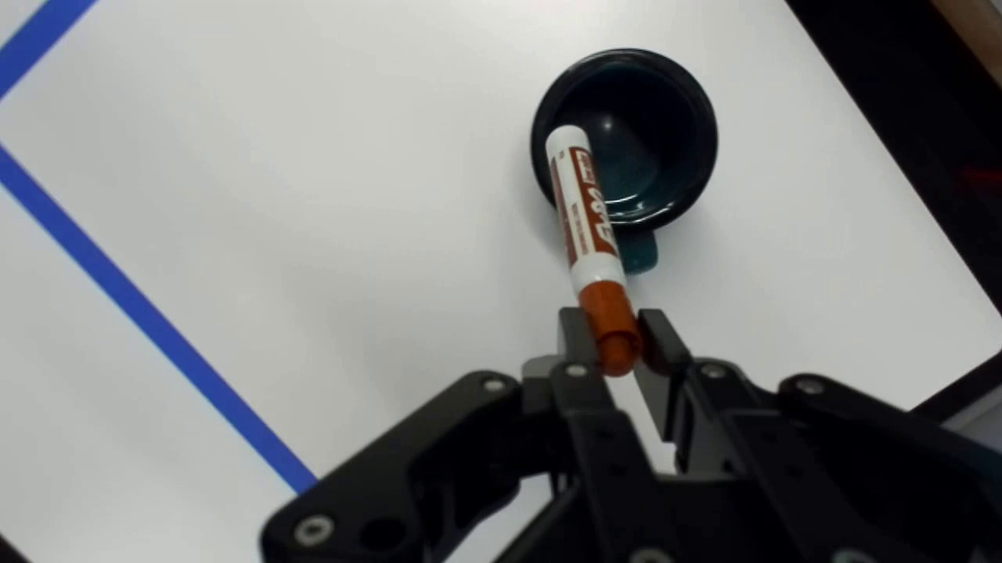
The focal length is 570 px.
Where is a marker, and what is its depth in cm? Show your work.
Location: (583, 199)
Endpoints: (568, 257), (616, 244)
Apparent size = sqrt((616 - 568)**2 + (257 - 244)**2) = 50 px
True size ~ 1.7 cm
Distance from the camera = focal length * true size / apparent size = 570 * 1.7 / 50 = 19.4 cm
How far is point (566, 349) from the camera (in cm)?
14.7
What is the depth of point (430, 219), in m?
0.42
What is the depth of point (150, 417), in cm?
47.4
